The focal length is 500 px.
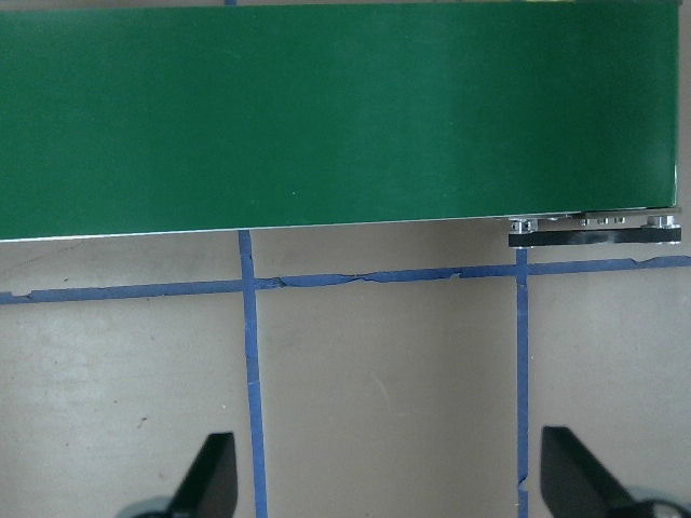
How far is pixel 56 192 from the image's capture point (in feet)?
1.103

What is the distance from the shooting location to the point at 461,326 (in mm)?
444

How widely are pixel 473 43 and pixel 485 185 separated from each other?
0.100 m

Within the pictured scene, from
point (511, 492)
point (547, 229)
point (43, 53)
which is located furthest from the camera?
point (511, 492)

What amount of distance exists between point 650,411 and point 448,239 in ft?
0.837

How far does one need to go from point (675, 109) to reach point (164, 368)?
17.86 inches

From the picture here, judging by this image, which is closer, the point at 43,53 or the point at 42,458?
the point at 43,53

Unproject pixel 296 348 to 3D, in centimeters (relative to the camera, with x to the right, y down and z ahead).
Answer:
(-4.6, 7.8, 43.3)

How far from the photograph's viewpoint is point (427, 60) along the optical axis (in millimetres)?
352

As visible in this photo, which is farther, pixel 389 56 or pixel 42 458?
pixel 42 458

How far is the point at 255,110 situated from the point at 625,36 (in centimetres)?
27.4

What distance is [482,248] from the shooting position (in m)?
0.439

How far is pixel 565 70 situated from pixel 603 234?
0.127 metres

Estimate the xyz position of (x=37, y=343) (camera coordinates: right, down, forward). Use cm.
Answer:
(-26.0, 7.1, 41.4)

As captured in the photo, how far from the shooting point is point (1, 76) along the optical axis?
0.327m

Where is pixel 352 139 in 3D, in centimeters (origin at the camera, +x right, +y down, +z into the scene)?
(0.2, -8.4, 35.2)

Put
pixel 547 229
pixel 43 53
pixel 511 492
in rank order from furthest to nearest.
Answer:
pixel 511 492
pixel 547 229
pixel 43 53

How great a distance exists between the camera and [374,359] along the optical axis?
440 millimetres

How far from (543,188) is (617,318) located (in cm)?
17.2

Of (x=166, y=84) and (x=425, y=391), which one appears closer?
(x=166, y=84)

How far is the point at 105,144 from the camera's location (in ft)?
1.106

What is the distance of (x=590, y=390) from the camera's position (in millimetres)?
460

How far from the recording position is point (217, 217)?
34.7cm
